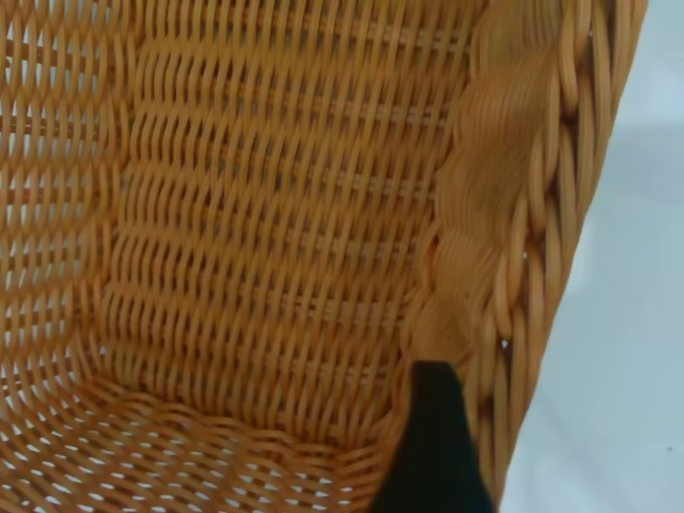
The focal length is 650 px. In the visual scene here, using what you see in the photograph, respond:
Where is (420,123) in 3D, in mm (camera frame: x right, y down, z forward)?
(23, -46, 211)

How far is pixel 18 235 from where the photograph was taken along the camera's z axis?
219 mm

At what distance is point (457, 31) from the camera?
20.4 cm

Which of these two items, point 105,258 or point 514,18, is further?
point 105,258

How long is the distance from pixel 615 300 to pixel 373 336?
8.0 centimetres

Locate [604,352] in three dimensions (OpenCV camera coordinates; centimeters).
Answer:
(8.5, 2.9, 21.9)

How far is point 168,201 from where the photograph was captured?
238mm

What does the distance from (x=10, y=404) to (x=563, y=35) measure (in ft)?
0.673

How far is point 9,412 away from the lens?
223 mm

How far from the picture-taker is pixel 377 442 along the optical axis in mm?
232

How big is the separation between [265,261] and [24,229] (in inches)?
3.15

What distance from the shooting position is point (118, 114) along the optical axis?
0.773 feet

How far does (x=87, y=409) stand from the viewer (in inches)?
9.47

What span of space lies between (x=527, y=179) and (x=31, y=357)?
0.184 metres

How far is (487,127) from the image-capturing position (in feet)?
0.583

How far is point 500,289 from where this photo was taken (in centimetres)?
14.1

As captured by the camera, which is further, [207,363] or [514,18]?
[207,363]

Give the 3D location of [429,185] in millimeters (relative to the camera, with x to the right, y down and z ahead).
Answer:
(26, -26, 213)

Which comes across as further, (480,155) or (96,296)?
(96,296)

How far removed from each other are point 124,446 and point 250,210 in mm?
92

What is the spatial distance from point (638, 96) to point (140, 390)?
0.660ft
